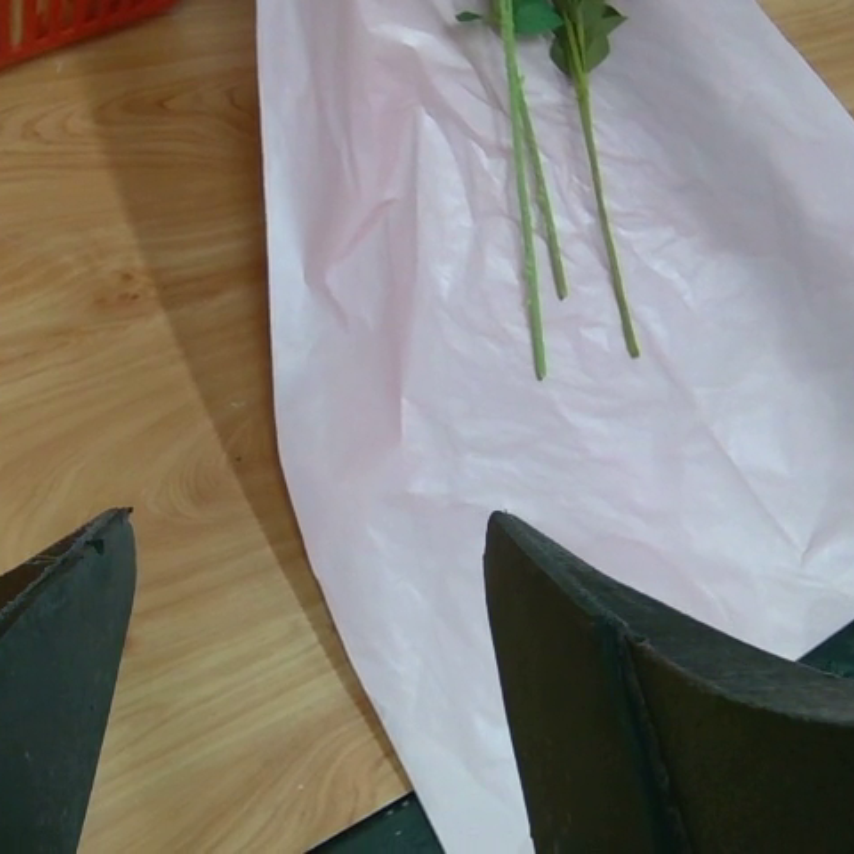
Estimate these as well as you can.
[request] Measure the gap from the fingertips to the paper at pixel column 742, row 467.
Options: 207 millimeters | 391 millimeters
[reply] 391 millimeters
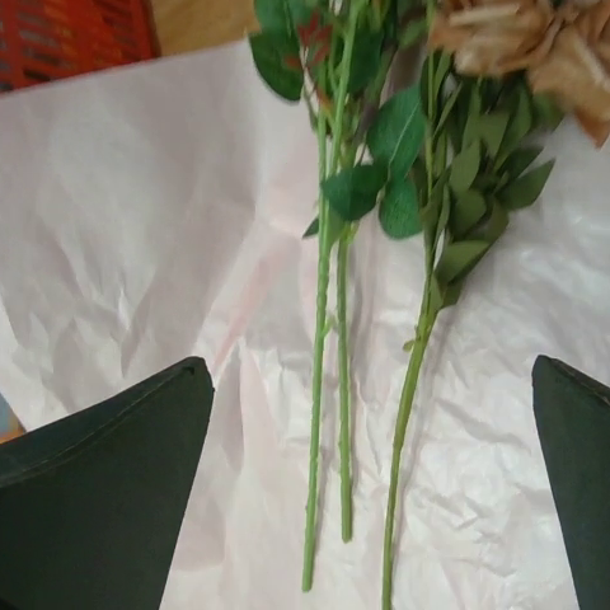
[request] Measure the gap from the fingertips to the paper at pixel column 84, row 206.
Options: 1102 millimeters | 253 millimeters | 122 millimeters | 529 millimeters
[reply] 253 millimeters
